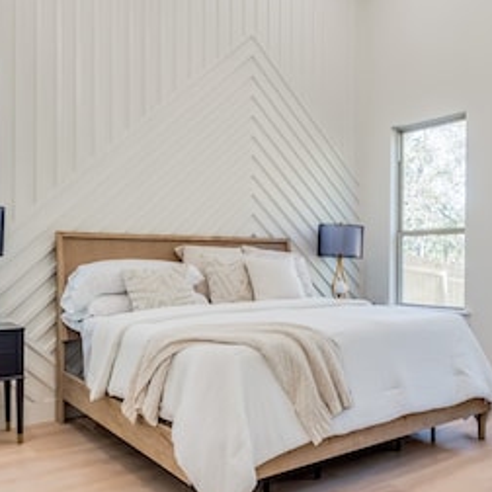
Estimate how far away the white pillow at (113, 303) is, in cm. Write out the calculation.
Opposite edges: (88, 309), (131, 304)
Actual span ~ 26.7 cm
Span in the image = sqrt((131 - 88)**2 + (309 - 304)**2) = 43 px
Focal length ~ 580 px
Depth = focal length * actual span / span in the image = 580 * 26.7 / 43 = 360.1 cm
